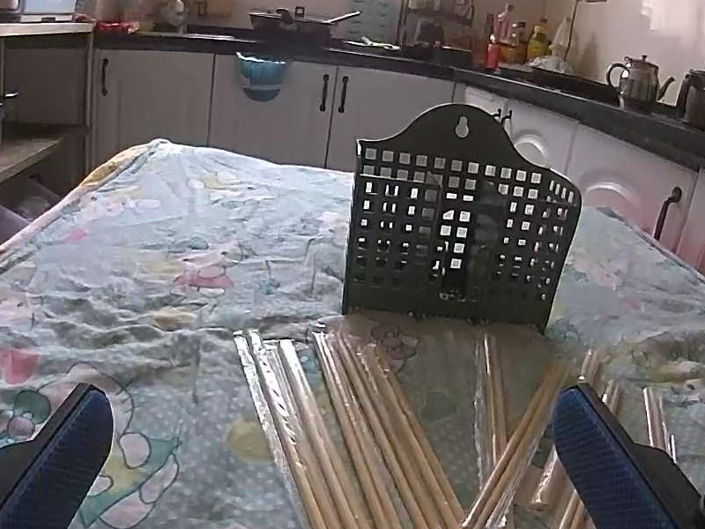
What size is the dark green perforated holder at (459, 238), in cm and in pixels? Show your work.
Physical size ≈ 17.8 cm
Edge pixels: (454, 318), (475, 107)
Size in the image = √((475 − 454)² + (318 − 107)²) = 212 px
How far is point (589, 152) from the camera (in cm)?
99.7
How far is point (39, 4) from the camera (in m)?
1.30
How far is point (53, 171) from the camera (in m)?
1.73
